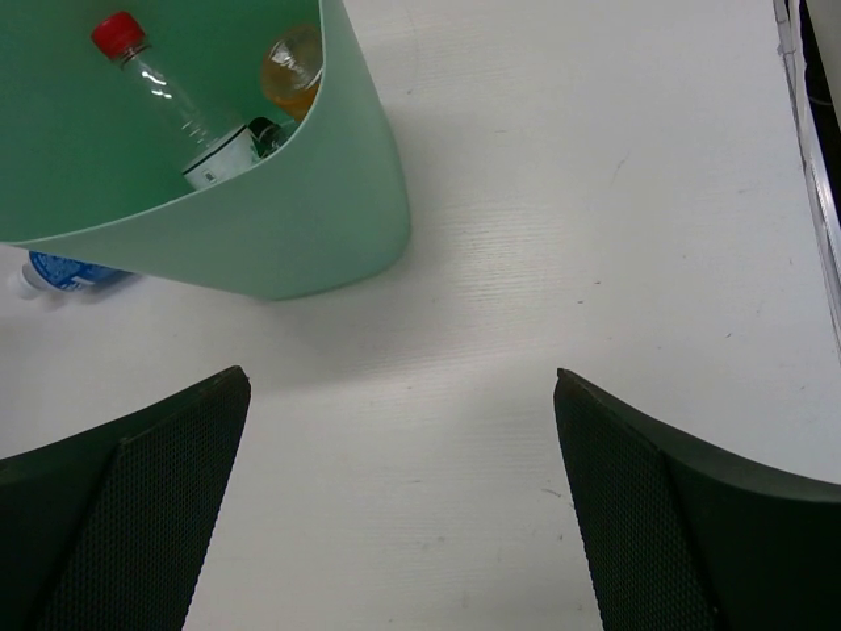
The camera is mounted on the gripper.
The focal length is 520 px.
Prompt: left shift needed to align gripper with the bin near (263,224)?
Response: yes

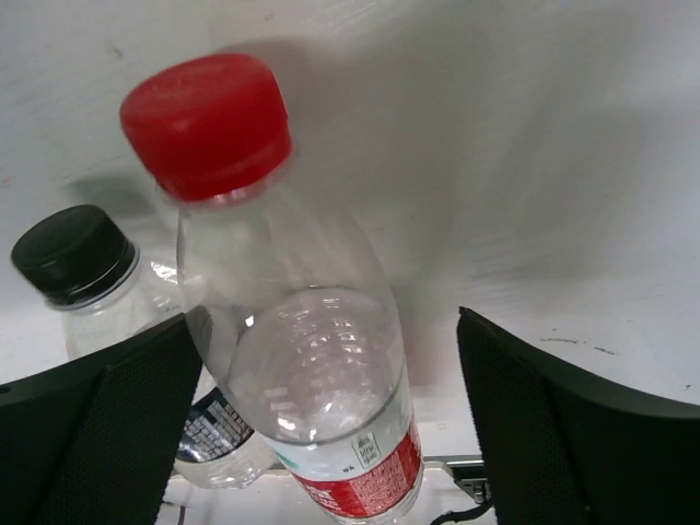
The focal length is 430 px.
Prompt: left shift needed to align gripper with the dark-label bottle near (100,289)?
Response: yes

